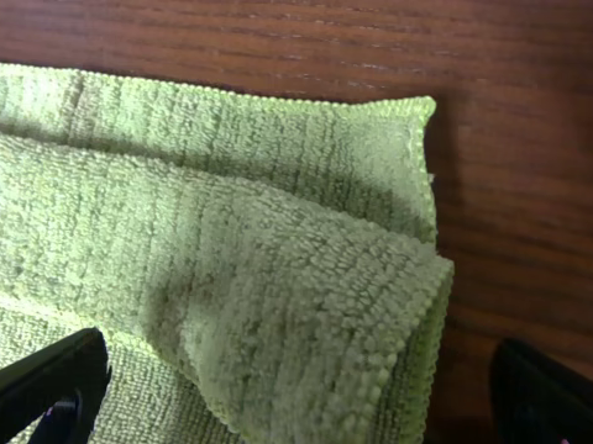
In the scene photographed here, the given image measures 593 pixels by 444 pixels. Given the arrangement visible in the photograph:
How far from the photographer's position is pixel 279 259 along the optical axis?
0.286 feet

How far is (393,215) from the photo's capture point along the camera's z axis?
0.360ft

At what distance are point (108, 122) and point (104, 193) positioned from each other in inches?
1.26

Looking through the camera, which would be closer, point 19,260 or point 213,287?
point 213,287

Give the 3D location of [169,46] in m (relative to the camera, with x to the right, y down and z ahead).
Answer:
(-0.043, -0.060, 0.135)

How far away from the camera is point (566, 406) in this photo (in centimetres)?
6.9

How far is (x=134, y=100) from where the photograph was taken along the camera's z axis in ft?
0.44

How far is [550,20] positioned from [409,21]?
38 millimetres

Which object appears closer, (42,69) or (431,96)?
(431,96)

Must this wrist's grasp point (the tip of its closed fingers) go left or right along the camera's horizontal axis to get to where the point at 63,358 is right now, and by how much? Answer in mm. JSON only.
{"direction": "left", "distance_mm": 46}

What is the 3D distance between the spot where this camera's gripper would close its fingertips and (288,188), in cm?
5.1

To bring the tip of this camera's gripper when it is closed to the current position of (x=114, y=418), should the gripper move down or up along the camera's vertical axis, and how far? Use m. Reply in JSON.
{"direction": "down", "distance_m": 0.026}

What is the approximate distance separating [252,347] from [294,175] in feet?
0.18

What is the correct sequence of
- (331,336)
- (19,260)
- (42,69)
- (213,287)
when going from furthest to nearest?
(42,69) > (19,260) > (213,287) > (331,336)

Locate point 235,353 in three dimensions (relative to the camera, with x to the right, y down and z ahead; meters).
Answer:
(-0.013, 0.029, 0.088)

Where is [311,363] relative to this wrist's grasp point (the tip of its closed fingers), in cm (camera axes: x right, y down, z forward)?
(0.3, -0.8, -1.9)

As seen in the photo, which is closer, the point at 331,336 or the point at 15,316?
the point at 331,336

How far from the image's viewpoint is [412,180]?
0.348 feet

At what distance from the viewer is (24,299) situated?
0.12 metres

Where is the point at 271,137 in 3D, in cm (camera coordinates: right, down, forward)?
(-0.8, -2.6, 12.3)

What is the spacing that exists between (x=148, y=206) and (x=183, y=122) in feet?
0.11

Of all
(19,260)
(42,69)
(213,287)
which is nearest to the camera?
(213,287)

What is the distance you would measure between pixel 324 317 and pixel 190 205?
52mm

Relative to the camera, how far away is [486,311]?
105 millimetres

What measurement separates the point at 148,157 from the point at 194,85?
0.03 m

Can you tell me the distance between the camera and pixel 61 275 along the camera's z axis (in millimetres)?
120

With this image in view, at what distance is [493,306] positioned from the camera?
105 mm
